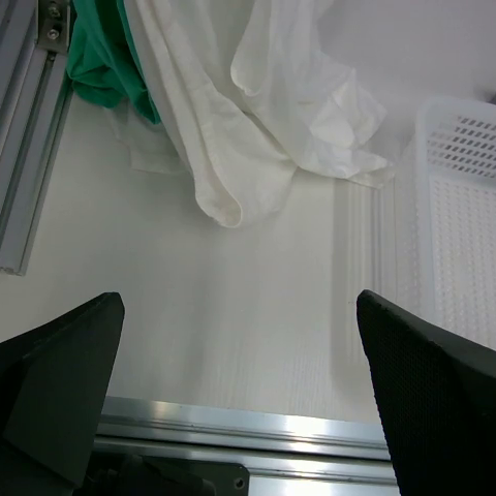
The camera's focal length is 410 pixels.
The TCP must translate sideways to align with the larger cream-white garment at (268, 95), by 1.0 in right.
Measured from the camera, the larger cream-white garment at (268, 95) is 13.4 in away.
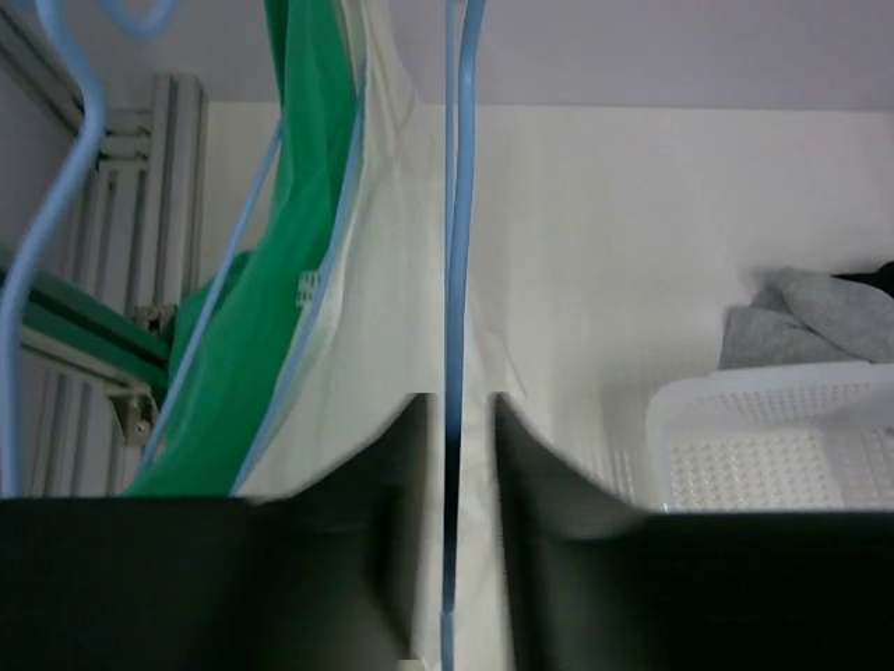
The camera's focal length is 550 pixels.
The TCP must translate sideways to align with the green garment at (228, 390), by 3.5 in left.
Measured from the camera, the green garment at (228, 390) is 8.3 in away.
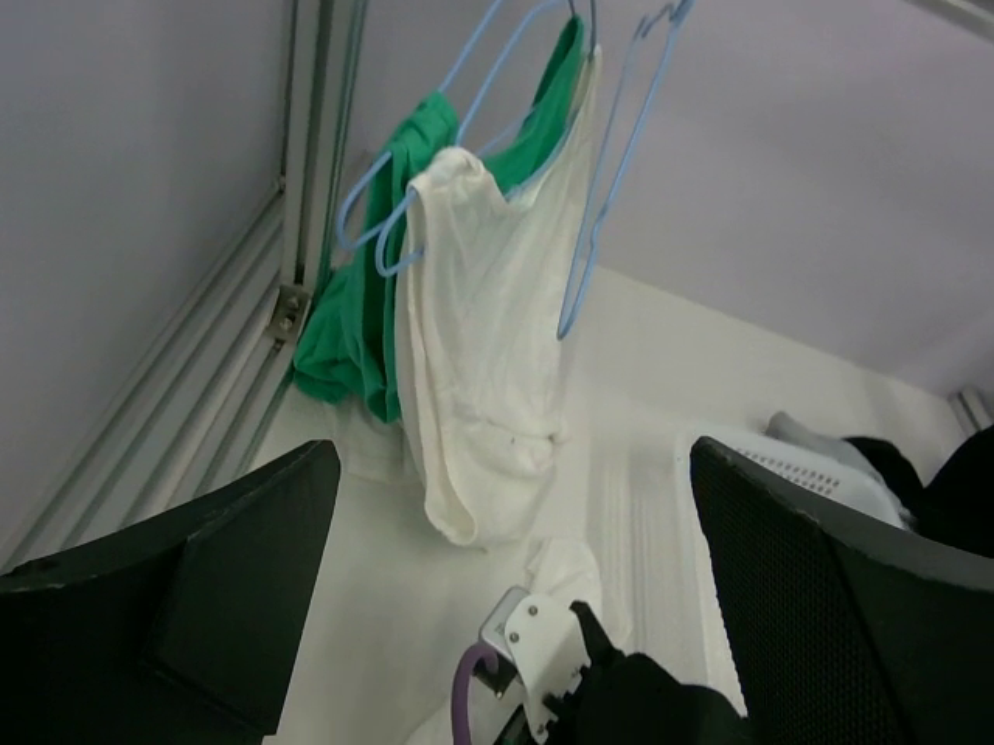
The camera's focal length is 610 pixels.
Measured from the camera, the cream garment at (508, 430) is 23.3 in away.
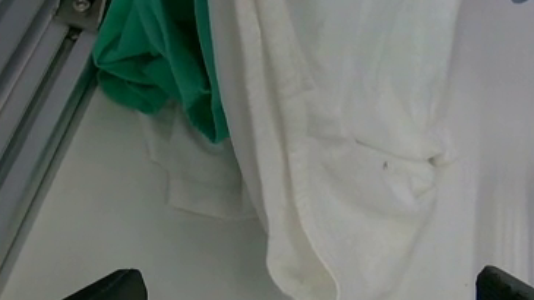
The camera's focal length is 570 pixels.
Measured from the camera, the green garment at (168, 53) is 11.1 in away.
